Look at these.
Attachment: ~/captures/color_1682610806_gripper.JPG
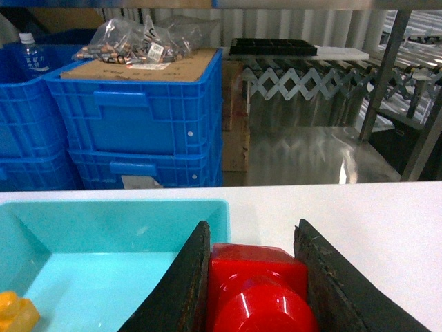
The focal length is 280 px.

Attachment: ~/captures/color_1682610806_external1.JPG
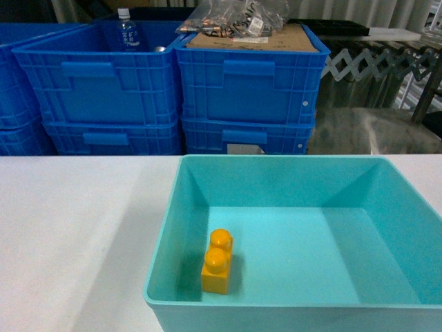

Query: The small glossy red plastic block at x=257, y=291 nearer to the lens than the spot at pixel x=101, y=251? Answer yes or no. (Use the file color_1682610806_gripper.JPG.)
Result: Yes
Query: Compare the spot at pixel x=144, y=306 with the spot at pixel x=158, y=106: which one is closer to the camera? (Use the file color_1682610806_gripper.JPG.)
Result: The spot at pixel x=144, y=306
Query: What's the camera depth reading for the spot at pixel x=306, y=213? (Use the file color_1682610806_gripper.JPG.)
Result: 52.8cm
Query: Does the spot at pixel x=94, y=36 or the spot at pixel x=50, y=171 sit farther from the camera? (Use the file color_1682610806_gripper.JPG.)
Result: The spot at pixel x=94, y=36
